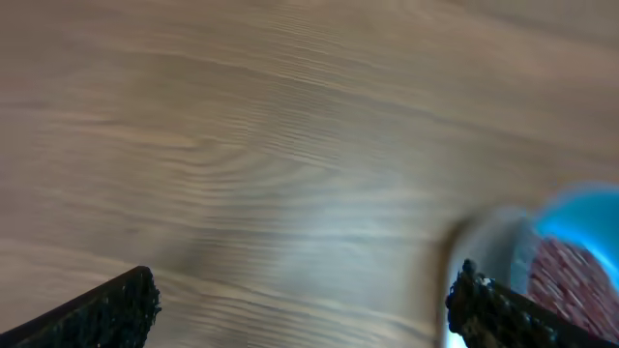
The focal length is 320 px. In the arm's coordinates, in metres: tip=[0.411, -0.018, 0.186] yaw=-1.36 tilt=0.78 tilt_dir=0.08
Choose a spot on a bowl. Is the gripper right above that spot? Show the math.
Bowl: pixel (580, 209)
Spot straight below the gripper: (280, 280)
Gap right in the picture: about 0.231 m
Gap up in the picture: about 0.055 m
Picture right, in the arm's axes = (cos(yaw), sin(yaw)) = (cos(-1.36), sin(-1.36)) = (0.209, -0.978)
Picture up, in the arm's axes = (-sin(yaw), cos(yaw)) = (0.978, 0.209)
Move = gap right * picture right + gap up * picture up = 0.231 * (0.209, -0.978) + 0.055 * (0.978, 0.209) = (0.102, -0.214) m
Target = tip + move = (0.411, -0.018) + (0.102, -0.214) = (0.513, -0.232) m
Length of the move = sqrt(0.102^2 + (-0.214)^2) = 0.237 m
Lined up (within 0.02 m)? 0.237 >= 0.02, so no
